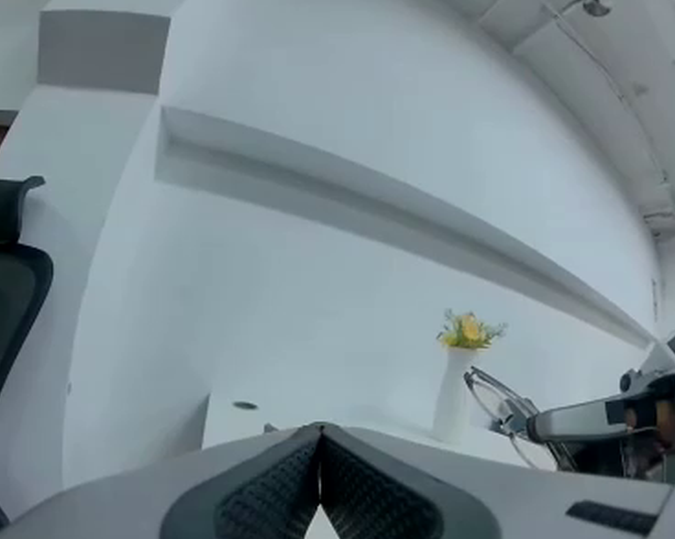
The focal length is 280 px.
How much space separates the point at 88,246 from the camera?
468 millimetres

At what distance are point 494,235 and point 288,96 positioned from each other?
97.1 cm

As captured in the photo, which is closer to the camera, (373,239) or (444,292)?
(373,239)

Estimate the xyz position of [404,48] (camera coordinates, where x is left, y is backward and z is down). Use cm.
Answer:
(-31.9, -108.0, -101.1)

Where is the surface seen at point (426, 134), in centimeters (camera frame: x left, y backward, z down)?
(-34.0, -98.4, -51.1)

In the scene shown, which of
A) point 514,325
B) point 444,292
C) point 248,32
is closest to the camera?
point 248,32

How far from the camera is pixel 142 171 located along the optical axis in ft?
2.05

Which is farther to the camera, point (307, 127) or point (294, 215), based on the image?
point (294, 215)

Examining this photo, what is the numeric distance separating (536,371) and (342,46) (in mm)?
1804

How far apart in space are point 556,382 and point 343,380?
146.4 centimetres

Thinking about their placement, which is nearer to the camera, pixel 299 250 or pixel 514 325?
pixel 299 250

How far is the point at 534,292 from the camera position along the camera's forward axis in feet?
4.56

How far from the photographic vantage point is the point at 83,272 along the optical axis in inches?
17.88

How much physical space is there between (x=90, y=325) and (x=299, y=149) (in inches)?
28.46

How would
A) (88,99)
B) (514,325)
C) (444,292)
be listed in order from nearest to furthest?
1. (88,99)
2. (444,292)
3. (514,325)

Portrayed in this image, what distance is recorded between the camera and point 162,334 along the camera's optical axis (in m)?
0.66

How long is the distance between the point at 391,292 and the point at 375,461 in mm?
920

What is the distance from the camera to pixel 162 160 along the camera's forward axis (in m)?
0.73

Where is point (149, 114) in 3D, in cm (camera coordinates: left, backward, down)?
(47.2, -57.2, -40.8)

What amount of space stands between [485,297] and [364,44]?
3.951 feet

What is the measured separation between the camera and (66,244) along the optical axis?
17.57 inches

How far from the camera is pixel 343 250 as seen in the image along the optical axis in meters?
0.94

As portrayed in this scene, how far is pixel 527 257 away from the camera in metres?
1.26
